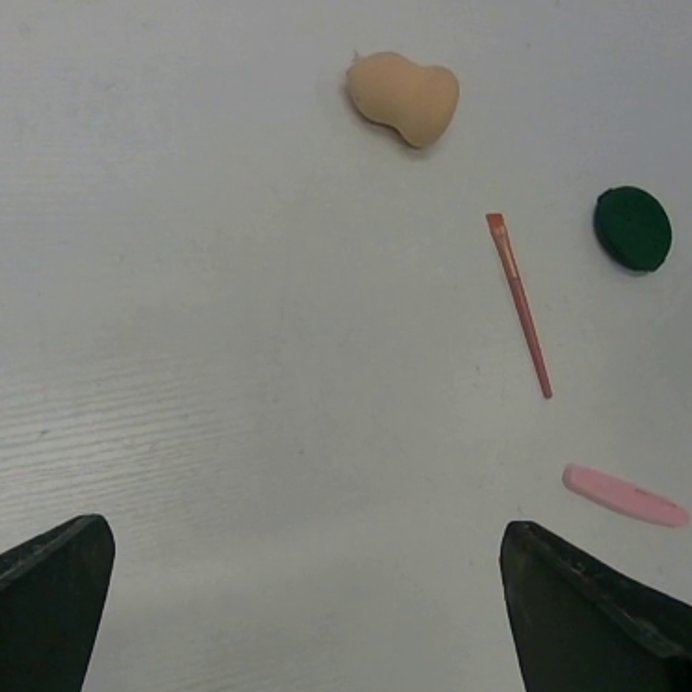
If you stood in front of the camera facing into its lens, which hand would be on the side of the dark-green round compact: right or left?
Left.
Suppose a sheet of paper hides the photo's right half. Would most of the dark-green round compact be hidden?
Yes.
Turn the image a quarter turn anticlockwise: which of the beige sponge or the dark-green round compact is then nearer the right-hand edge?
The dark-green round compact.
